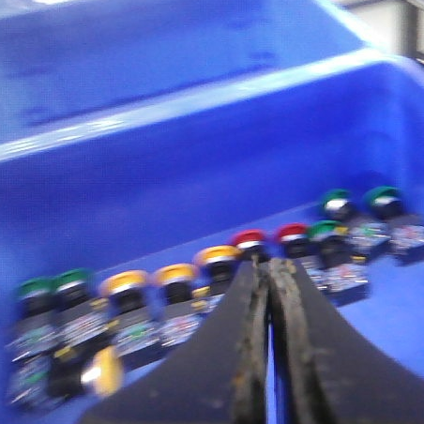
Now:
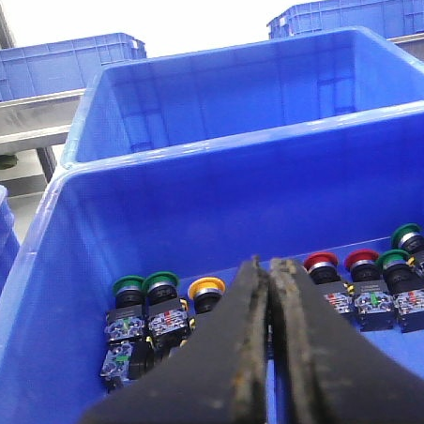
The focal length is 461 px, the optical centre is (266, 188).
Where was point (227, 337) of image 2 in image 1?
on the gripper
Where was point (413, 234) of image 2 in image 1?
[343, 202]
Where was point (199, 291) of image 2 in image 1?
[120, 287]
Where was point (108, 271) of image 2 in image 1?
[7, 276]
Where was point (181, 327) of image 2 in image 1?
[102, 332]
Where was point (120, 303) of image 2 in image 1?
[27, 312]
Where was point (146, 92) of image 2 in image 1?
[30, 49]
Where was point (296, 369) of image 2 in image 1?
on the gripper
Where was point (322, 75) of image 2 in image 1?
[232, 18]
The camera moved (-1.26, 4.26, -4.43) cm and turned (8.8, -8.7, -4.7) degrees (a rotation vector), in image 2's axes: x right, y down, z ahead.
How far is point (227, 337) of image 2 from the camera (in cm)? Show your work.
Same point in image 1: it moves with the camera, so can't triangulate
Depth by eye ≈ 7.7 cm
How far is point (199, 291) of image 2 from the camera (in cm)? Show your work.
Same point in image 1: (120, 287)
Lens distortion: small
Without the rotation = (120, 287) rotated by (-8.8, 8.7, 4.7) degrees = (179, 349)
Parallax in y = 349 − 291 = 58 px
Pixels from centre = 349 − 188 = 161 px
Depth = (focal length × move down − pixels from centre × move ahead) ÷ parallax = (461 × 4.26 − 161 × (-4.43)) ÷ 58 = (1963.86 − (-713.23)) ÷ 58 = 2677.09 ÷ 58 = 46.2 cm
